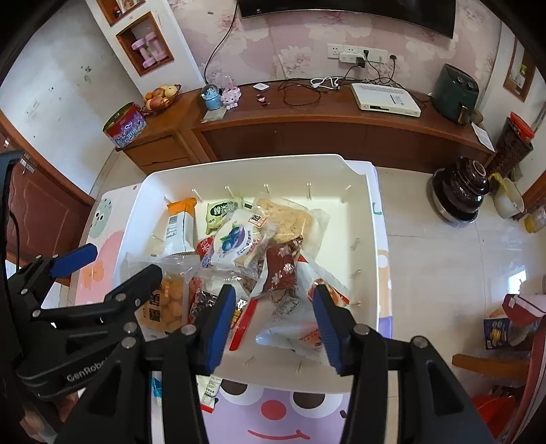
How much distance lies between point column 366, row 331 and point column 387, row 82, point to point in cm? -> 132.4
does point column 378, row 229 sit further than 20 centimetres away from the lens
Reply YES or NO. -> YES
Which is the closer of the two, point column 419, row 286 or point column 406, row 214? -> point column 419, row 286
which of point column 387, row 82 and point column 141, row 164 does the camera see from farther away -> point column 141, row 164
